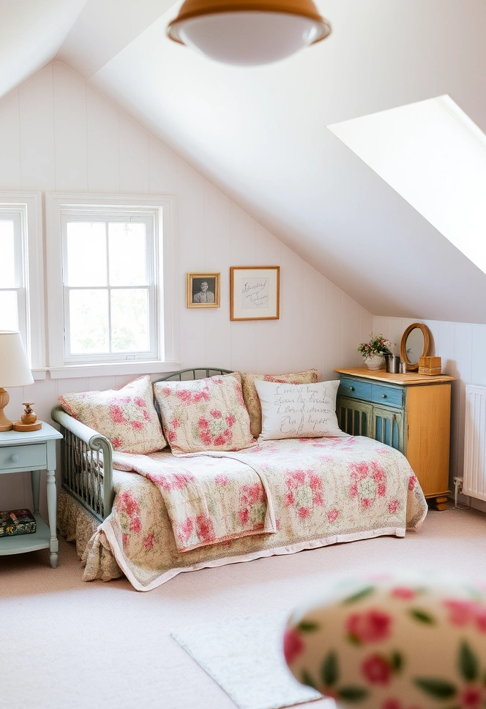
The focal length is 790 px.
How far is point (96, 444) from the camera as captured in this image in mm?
3721

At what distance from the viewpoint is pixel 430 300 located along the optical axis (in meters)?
4.65

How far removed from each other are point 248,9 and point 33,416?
2859mm

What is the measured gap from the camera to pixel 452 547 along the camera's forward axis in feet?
13.7

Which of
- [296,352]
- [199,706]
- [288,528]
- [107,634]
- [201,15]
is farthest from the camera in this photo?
[296,352]

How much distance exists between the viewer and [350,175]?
3.81 metres

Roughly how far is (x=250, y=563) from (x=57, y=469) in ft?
4.41

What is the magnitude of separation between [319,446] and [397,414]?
505 millimetres

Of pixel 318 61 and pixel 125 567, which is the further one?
pixel 125 567

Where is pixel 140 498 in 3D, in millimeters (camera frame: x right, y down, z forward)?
(-480, 680, 3735)

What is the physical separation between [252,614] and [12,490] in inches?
69.1

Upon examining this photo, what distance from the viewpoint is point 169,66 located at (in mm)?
3672

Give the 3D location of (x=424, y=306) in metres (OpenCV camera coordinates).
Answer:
(1.10, -0.29, 4.81)

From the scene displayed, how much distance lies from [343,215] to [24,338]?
6.25 ft

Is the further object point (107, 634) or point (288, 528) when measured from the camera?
point (288, 528)

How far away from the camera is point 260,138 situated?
3969 mm

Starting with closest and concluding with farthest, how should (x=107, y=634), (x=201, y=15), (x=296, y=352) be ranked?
(x=201, y=15) < (x=107, y=634) < (x=296, y=352)

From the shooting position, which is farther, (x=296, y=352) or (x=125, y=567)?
(x=296, y=352)

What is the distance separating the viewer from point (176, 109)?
4133 millimetres

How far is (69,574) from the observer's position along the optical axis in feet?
12.5

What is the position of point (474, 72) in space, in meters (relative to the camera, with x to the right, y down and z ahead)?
(0.78, -0.95, 2.70)

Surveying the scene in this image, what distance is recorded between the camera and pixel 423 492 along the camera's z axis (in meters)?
4.73

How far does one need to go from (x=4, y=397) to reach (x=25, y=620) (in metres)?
1.19
